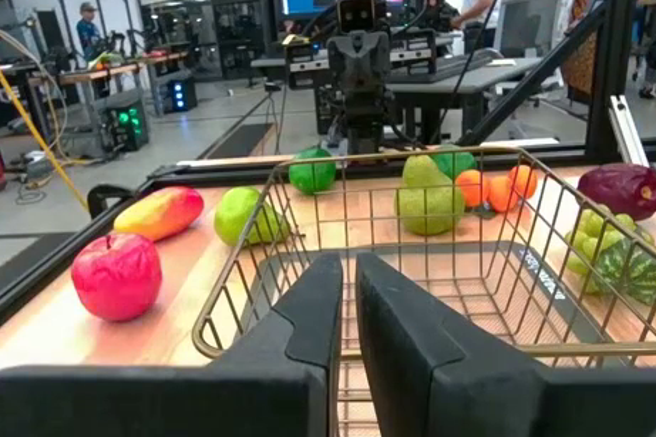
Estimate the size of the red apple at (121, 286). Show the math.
Actual size ≈ 7.8 cm
Endpoints: (105, 237), (132, 318)
Apparent size = √((132 - 105)² + (318 - 237)²) = 85 px
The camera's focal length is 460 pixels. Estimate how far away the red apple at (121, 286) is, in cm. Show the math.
Depth = focal length · actual size / apparent size = 460 · 7.8 / 85 = 42.2 cm
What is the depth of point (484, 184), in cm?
57.0
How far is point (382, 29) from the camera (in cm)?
57.4
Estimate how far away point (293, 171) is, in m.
0.682
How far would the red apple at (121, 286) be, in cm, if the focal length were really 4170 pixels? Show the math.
Depth = focal length · actual size / apparent size = 4170 · 7.8 / 85 = 382.7 cm
